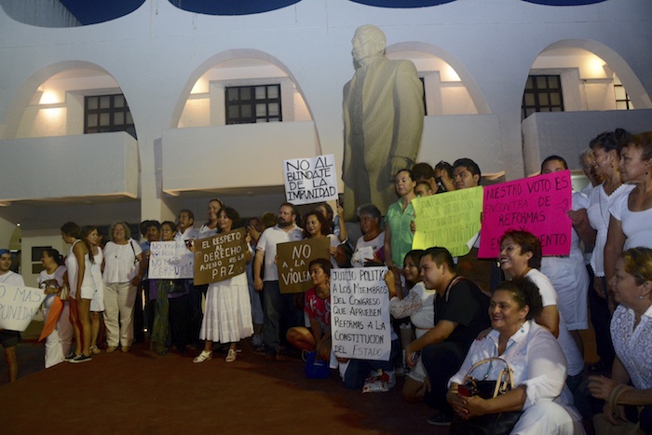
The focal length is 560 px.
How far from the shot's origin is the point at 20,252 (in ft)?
51.2

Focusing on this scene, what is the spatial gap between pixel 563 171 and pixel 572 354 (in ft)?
4.02

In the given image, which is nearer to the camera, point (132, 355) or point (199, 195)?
point (132, 355)

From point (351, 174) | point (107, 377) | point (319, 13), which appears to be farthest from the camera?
point (319, 13)

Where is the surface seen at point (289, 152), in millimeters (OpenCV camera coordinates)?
(-784, -1390, 11922)

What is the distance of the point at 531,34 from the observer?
12.1 m

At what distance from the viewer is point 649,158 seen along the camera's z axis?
309cm

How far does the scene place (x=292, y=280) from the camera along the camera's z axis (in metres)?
5.98

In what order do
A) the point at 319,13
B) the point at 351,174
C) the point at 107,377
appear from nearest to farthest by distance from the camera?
the point at 107,377 < the point at 351,174 < the point at 319,13

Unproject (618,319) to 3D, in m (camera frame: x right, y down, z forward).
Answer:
(1.50, 0.52, 2.87)

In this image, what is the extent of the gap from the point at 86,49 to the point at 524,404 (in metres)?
12.2

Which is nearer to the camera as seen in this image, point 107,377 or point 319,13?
point 107,377

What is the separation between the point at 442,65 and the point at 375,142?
9.17m

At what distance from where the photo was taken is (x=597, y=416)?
2908mm

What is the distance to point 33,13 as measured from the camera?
13.4 metres

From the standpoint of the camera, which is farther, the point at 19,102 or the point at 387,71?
the point at 19,102

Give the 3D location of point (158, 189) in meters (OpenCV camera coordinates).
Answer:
(-3.58, -0.60, 11.99)

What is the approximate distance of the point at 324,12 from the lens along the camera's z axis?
39.4 feet

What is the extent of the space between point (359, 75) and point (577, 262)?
3.68m

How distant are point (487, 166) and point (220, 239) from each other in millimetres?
7162

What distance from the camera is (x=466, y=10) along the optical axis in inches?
476

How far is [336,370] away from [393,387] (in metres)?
0.89

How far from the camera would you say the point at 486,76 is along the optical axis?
1192 cm
